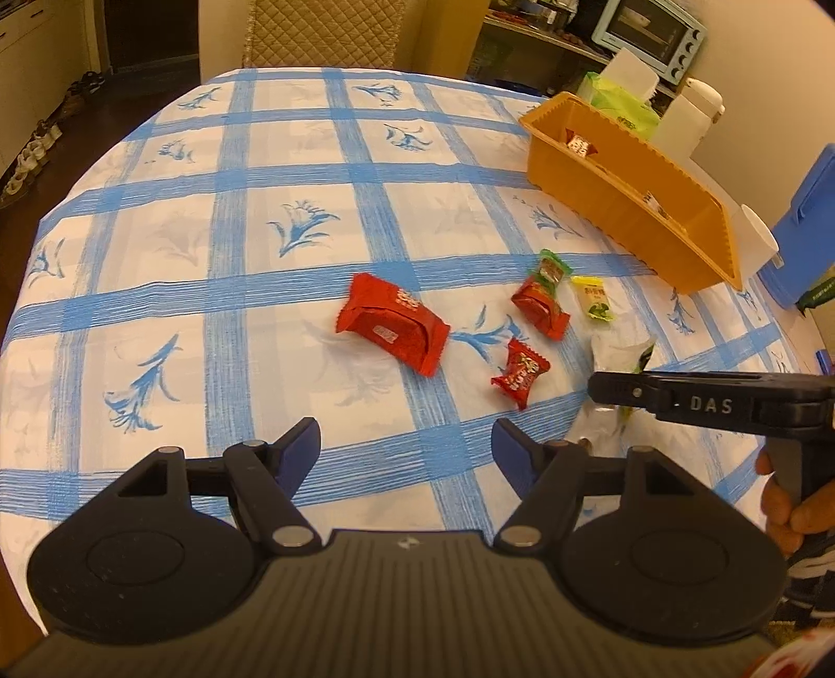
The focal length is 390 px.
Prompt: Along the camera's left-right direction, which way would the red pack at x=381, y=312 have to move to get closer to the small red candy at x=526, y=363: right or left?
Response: right

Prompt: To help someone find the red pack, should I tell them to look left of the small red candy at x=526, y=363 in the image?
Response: yes

